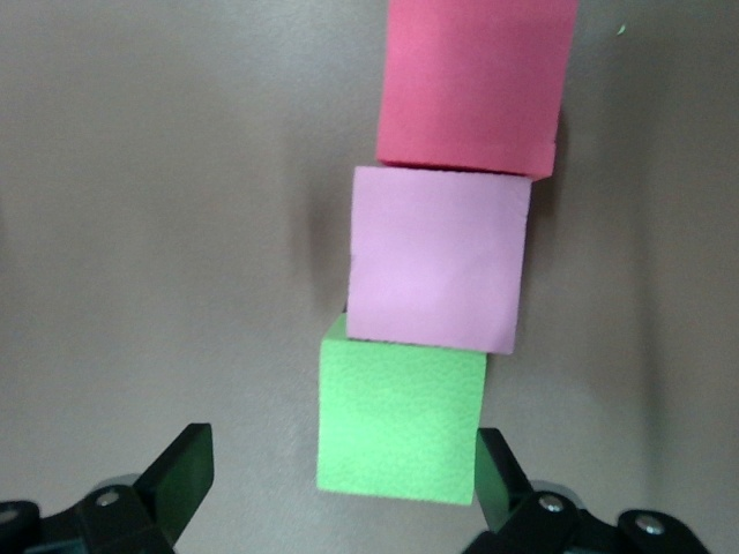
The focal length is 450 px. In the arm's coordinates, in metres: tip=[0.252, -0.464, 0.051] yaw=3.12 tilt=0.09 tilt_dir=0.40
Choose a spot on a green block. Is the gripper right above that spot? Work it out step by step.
Green block: pixel (400, 421)
Going straight down, the gripper lands at: (346, 447)
Error right in the image ≈ 0.021 m
Error up in the image ≈ 0.009 m
Image right, in the arm's axes = (cos(yaw), sin(yaw)) = (cos(3.12), sin(3.12)) = (-1.000, 0.022)
Image up, in the arm's axes = (-sin(yaw), cos(yaw)) = (-0.022, -1.000)
Move = error right * image right + error up * image up = 0.021 * (-1.000, 0.022) + 0.009 * (-0.022, -1.000) = (-0.021, -0.009) m
Goal = tip + move = (0.252, -0.464) + (-0.021, -0.009) = (0.231, -0.473) m
Distance to move = sqrt((-0.021)^2 + (-0.009)^2) = 0.023 m
Lined up (within 0.02 m)? 0.023 >= 0.02, so no
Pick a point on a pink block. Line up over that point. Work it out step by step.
Pink block: pixel (434, 256)
Going straight down, the gripper lands at: (346, 447)
Error right in the image ≈ 0.033 m
Error up in the image ≈ 0.071 m
Image right, in the arm's axes = (cos(yaw), sin(yaw)) = (cos(3.12), sin(3.12)) = (-1.000, 0.022)
Image up, in the arm's axes = (-sin(yaw), cos(yaw)) = (-0.022, -1.000)
Move = error right * image right + error up * image up = 0.033 * (-1.000, 0.022) + 0.071 * (-0.022, -1.000) = (-0.035, -0.070) m
Goal = tip + move = (0.252, -0.464) + (-0.035, -0.070) = (0.217, -0.534) m
Distance to move = sqrt((-0.035)^2 + (-0.070)^2) = 0.078 m
Already lined up (within 0.02 m)? 0.078 >= 0.02, so no
